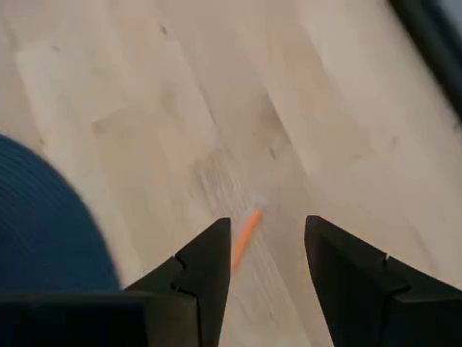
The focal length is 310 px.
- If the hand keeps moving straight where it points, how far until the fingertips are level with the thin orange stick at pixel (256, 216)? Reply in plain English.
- Counting only the direction the gripper points, the thin orange stick at pixel (256, 216) is ahead of the jaw tips by 0.103m.
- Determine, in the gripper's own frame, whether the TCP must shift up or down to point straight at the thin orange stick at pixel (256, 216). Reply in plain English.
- To aim directly at the thin orange stick at pixel (256, 216), the end effector must shift, in its own frame, down.
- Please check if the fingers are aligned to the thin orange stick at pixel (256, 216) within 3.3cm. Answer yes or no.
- No.
